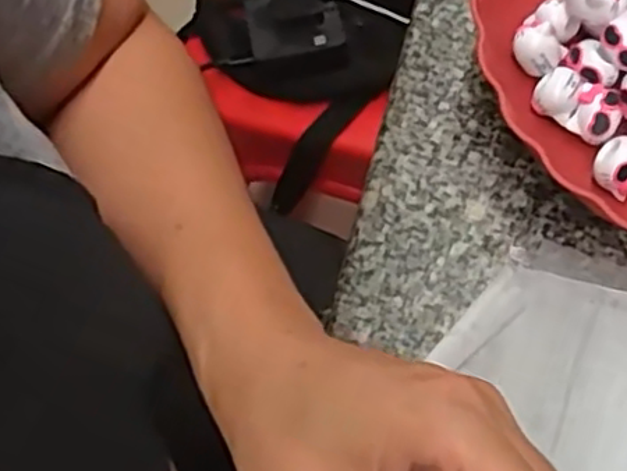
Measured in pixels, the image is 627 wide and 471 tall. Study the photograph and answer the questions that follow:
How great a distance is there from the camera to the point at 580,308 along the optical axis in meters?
0.329

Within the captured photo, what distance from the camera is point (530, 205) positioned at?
36.0cm

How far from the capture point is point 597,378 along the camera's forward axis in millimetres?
316

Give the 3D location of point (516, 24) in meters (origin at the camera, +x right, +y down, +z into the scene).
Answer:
(0.098, -0.101, 0.374)

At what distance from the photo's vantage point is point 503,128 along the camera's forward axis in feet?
1.234

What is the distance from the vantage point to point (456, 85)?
1.290 feet

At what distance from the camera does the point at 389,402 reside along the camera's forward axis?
195 mm

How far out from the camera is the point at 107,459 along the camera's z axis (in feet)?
0.754

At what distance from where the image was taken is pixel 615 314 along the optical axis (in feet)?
1.072

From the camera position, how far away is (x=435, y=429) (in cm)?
18.7
